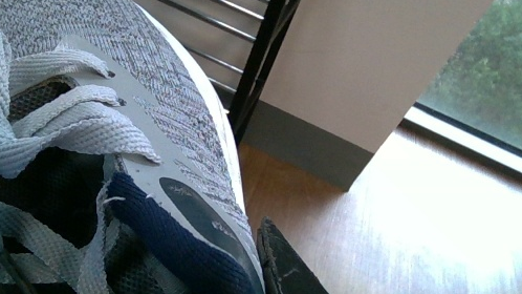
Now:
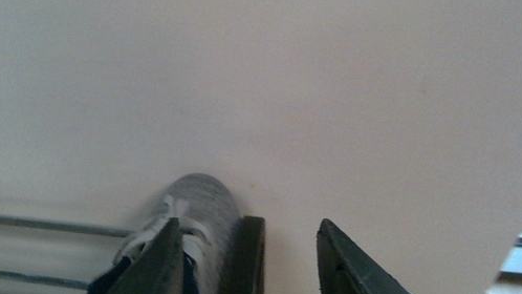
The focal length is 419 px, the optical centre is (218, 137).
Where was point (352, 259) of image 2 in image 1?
on the gripper
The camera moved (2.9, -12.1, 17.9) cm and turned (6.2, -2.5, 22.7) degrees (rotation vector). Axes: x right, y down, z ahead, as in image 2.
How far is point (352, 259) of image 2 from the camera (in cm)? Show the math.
Match in image 1: it moves with the camera, so can't triangulate
Estimated depth ≈ 8.0 cm
